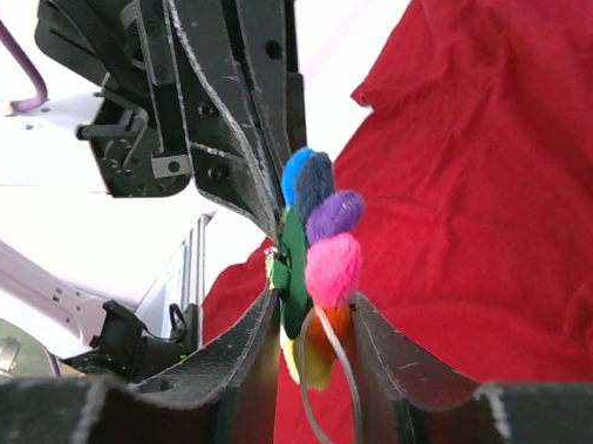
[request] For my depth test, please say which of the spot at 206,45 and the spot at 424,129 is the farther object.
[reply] spot at 424,129
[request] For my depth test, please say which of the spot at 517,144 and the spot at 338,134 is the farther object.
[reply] spot at 338,134
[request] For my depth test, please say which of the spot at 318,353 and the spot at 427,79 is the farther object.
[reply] spot at 427,79
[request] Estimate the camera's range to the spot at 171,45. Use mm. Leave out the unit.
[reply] 197
